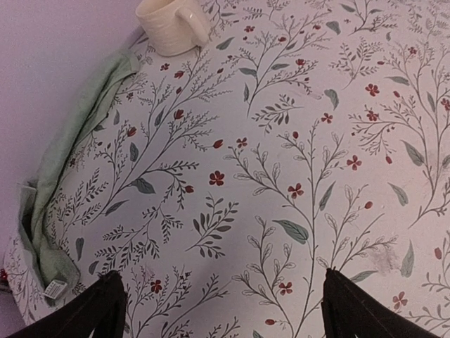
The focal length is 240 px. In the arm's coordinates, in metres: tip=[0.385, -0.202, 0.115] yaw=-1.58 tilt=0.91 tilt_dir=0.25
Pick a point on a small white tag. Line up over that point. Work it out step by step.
Small white tag: at (57, 286)
Where the gripper would land: (264, 276)
Error right in the picture ≈ -0.250 m
Error up in the picture ≈ -0.037 m
Picture right, in the arm's axes = (cos(yaw), sin(yaw)) = (cos(-1.58), sin(-1.58)) = (-0.009, -1.000)
Picture up, in the arm's axes = (-sin(yaw), cos(yaw)) = (1.000, -0.009)
Move = error right · picture right + error up · picture up = -0.250 · (-0.009, -1.000) + (-0.037) · (1.000, -0.009) = (-0.035, 0.250) m
Goal = tip + move = (0.385, -0.202) + (-0.035, 0.250) = (0.350, 0.048) m
Distance to move = √((-0.035)² + 0.250²) = 0.252 m
Lined up before moving (within 0.02 m)? 0.252 ≥ 0.02, so no
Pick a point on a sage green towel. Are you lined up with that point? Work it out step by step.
Sage green towel: at (52, 264)
Where the gripper would land: (264, 276)
Error right in the picture ≈ -0.280 m
Error up in the picture ≈ -0.011 m, ignoring height (the point only appears above the landing spot because of the viewpoint)
Picture right, in the arm's axes = (cos(yaw), sin(yaw)) = (cos(-1.58), sin(-1.58)) = (-0.009, -1.000)
Picture up, in the arm's axes = (-sin(yaw), cos(yaw)) = (1.000, -0.009)
Move = error right · picture right + error up · picture up = -0.280 · (-0.009, -1.000) + (-0.011) · (1.000, -0.009) = (-0.008, 0.280) m
Goal = tip + move = (0.385, -0.202) + (-0.008, 0.280) = (0.377, 0.078) m
Distance to move = √((-0.008)² + 0.280²) = 0.280 m
Lined up (within 0.02 m)? 0.280 ≥ 0.02, so no
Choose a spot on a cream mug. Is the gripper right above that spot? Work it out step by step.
Cream mug: at (176, 24)
Where the gripper would land: (264, 276)
Error right in the picture ≈ -0.087 m
Error up in the picture ≈ 0.308 m
Picture right, in the arm's axes = (cos(yaw), sin(yaw)) = (cos(-1.58), sin(-1.58)) = (-0.009, -1.000)
Picture up, in the arm's axes = (-sin(yaw), cos(yaw)) = (1.000, -0.009)
Move = error right · picture right + error up · picture up = -0.087 · (-0.009, -1.000) + 0.308 · (1.000, -0.009) = (0.309, 0.084) m
Goal = tip + move = (0.385, -0.202) + (0.309, 0.084) = (0.694, -0.118) m
Distance to move = √(0.309² + 0.084²) = 0.320 m
Lined up (within 0.02 m)? 0.320 ≥ 0.02, so no
